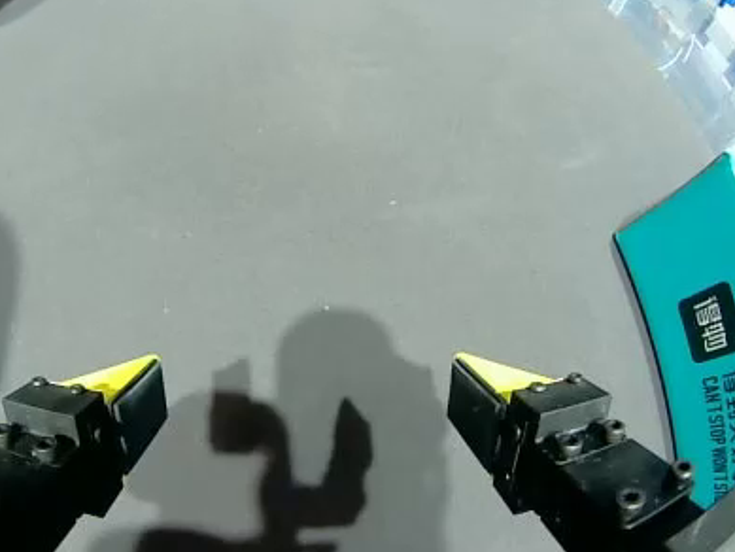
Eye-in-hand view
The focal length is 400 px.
Does the camera see the point at column 102, row 401 at a greater distance than the point at column 531, row 210?
=> No
The point at column 444, row 225 is how far from the point at column 153, row 422? No need to be exact. Reply in plain English.
=> Close to 23 cm.
Quick one: depth of the point at column 444, row 225? No need to be exact. Reply in plain English.
=> The depth is 28 cm.
